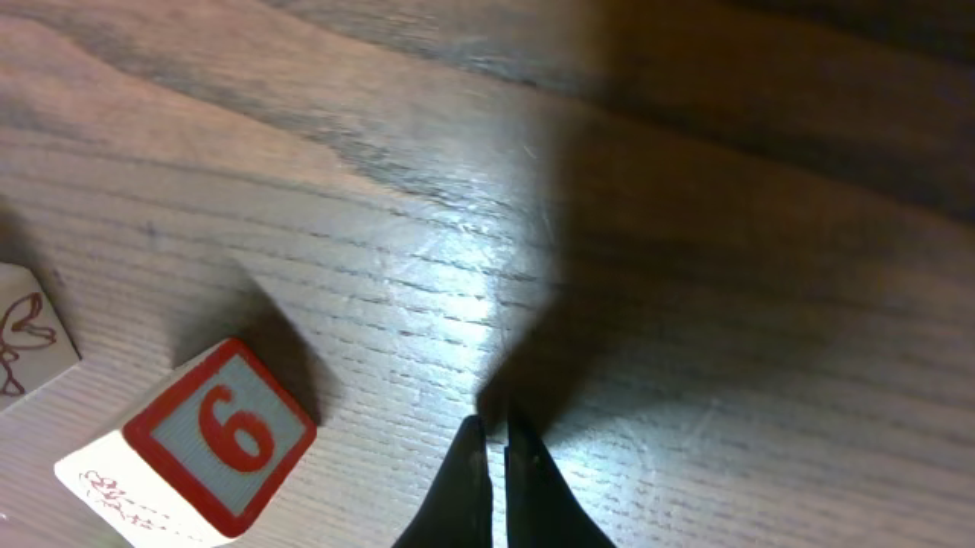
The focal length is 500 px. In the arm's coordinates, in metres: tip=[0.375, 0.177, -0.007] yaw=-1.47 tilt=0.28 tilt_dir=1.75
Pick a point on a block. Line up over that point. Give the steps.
Block: at (180, 471)
Where the gripper would land: (489, 433)
Offset right in the image ≈ -0.050 m
Offset up in the image ≈ 0.002 m
Image right, in the arm's axes = (cos(yaw), sin(yaw)) = (cos(-1.47), sin(-1.47)) = (0.101, -0.995)
Image up, in the arm's axes = (-sin(yaw), cos(yaw)) = (0.995, 0.101)
Move = offset right × image right + offset up × image up = -0.050 × (0.101, -0.995) + 0.002 × (0.995, 0.101) = (-0.003, 0.050) m
Target = tip + move = (0.375, 0.177) + (-0.003, 0.050) = (0.372, 0.227) m
Distance to move = √((-0.003)² + 0.050²) = 0.050 m
Already lined up (within 0.02 m)? 0.050 ≥ 0.02, so no
